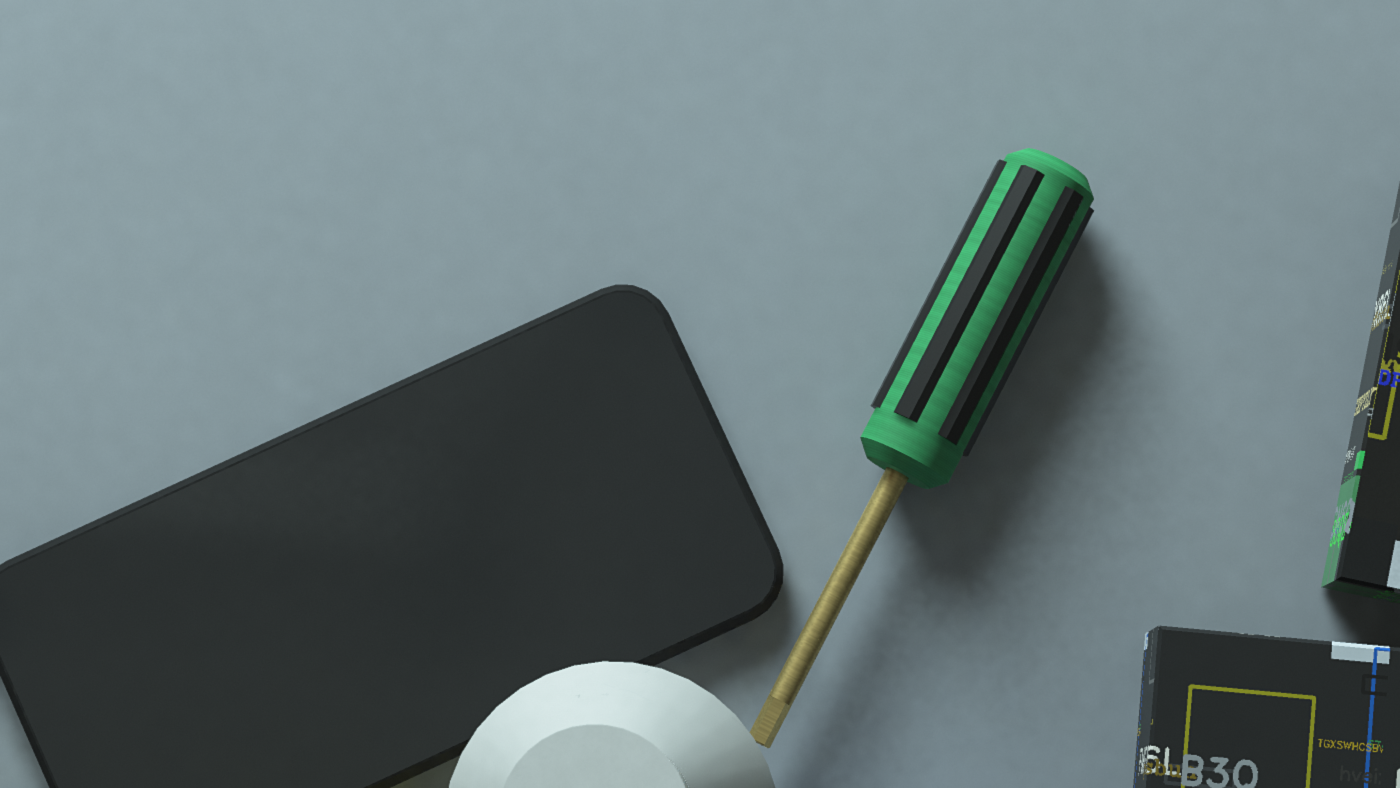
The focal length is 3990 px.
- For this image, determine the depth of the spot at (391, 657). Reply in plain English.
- The camera sees the spot at (391, 657) at a depth of 84cm.
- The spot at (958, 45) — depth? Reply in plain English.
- The estimated depth of the spot at (958, 45) from the camera is 86cm.
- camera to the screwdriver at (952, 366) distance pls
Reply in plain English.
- The depth of the screwdriver at (952, 366) is 83cm.
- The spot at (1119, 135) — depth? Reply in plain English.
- From the lens, the spot at (1119, 135) is about 86cm away.
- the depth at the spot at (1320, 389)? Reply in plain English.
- From where the picture was taken, the spot at (1320, 389) is about 85cm away.
